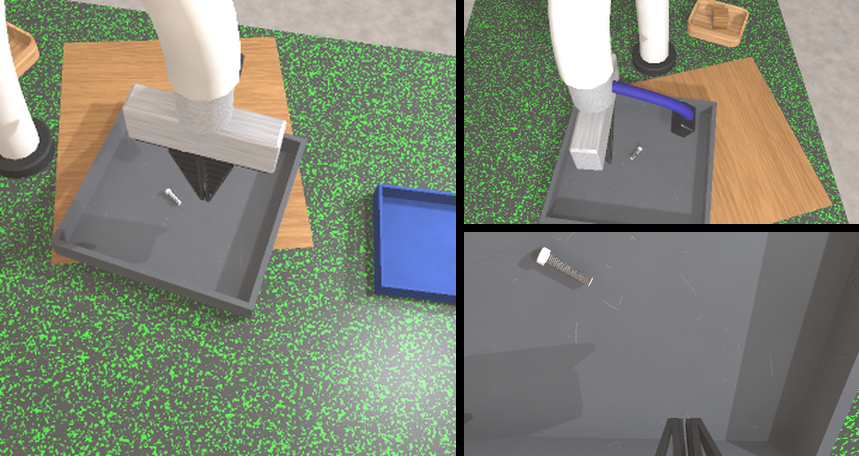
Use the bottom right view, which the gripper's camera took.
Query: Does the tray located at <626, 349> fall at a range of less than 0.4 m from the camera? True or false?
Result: True
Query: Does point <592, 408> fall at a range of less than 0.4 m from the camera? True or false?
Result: True
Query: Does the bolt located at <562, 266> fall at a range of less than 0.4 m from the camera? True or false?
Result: True
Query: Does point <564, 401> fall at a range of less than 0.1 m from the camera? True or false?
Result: False
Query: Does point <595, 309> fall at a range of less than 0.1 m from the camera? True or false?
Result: False
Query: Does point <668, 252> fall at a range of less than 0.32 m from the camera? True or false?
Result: True
